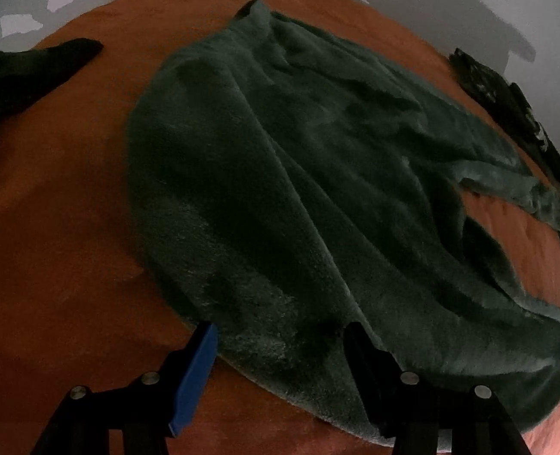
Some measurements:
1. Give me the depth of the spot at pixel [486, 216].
0.267 metres.
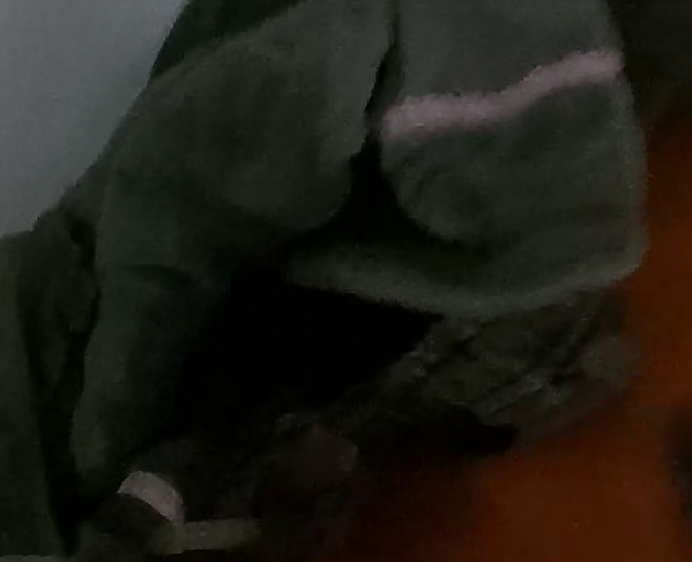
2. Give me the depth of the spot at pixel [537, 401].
0.209 metres.
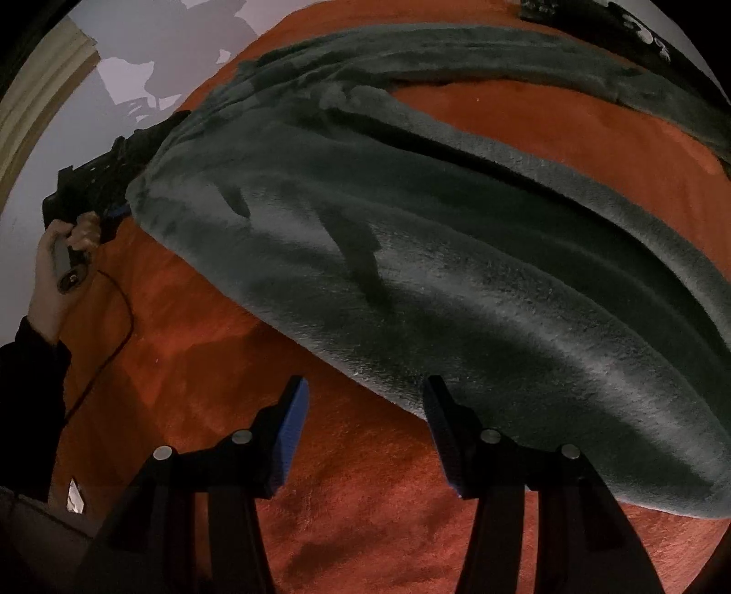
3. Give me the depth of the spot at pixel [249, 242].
0.184 metres.
